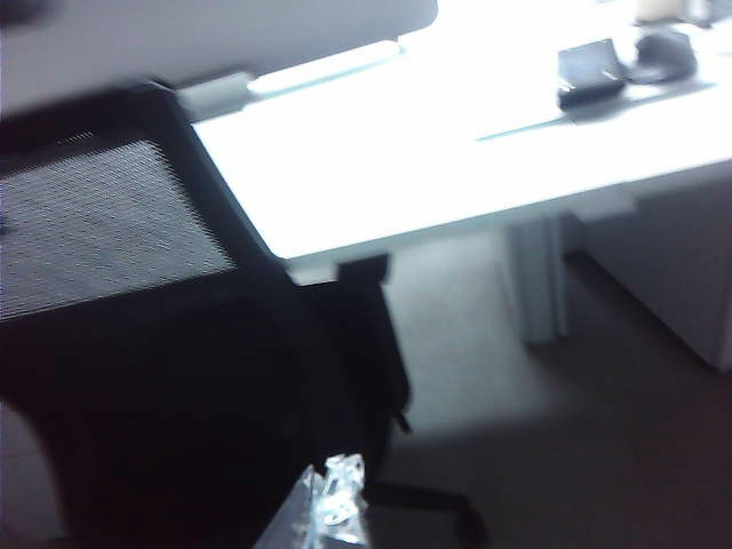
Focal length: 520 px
Camera-to-spot at (x=512, y=427) range? In metres, please. Roughly is fine.
I'd say 1.18 m.
Please tell me the depth of the spot at (x=80, y=336) as seen from the camera. In metres, please. Roughly is fine.
About 0.58 m.
Is the spot at (x=553, y=365) or is the spot at (x=324, y=506) the farther one from the camera?
It would be the spot at (x=553, y=365).
how far away is the spot at (x=37, y=404) from the camera in this shot
In metres, please. Roughly is fine.
Roughly 0.66 m from the viewpoint.
how far away is the spot at (x=487, y=483) from the camera in this shot
In metres, please. Roughly is fine.
Roughly 1.09 m.
what is distance of the spot at (x=544, y=201) to the camera
In metres, please. Roughly is fine.
Looks like 0.52 m.
